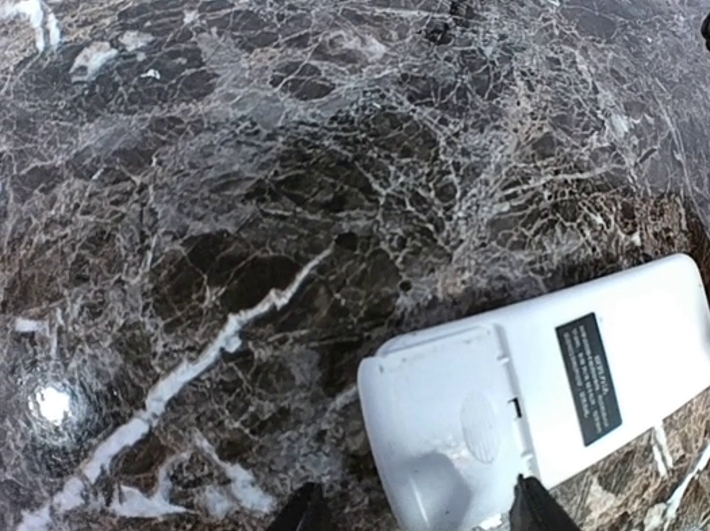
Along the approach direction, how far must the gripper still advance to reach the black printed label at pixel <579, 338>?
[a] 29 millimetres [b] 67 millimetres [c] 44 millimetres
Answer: c
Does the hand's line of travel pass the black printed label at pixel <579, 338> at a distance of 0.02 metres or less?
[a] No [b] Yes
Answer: a
